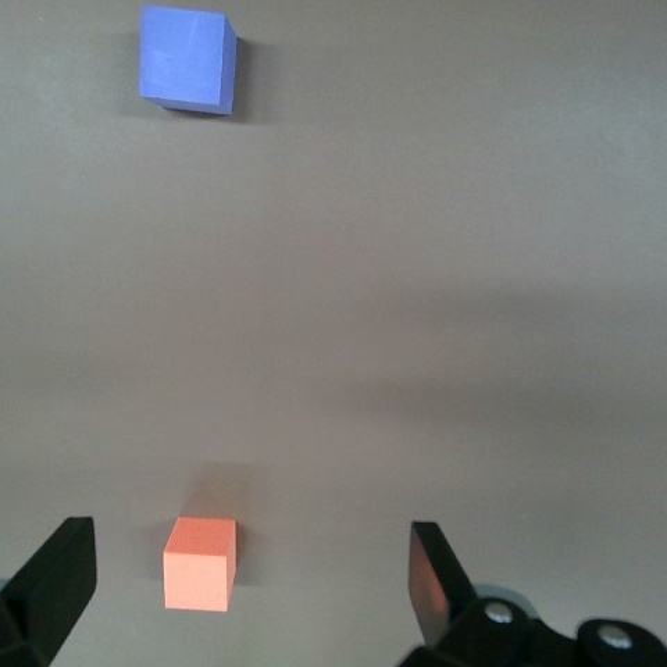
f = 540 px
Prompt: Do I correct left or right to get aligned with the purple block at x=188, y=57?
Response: left

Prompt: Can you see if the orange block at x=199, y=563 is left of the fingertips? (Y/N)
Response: Y

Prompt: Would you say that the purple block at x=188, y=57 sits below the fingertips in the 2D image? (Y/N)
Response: N

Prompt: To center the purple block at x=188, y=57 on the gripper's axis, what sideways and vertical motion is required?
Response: left: 6 centimeters / up: 23 centimeters

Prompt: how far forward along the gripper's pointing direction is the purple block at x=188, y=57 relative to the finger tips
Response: approx. 25 centimeters

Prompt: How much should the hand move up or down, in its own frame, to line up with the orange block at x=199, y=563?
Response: down: 19 centimeters

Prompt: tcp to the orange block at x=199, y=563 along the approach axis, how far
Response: approx. 32 centimeters

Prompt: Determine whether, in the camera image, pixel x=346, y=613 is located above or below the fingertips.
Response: below

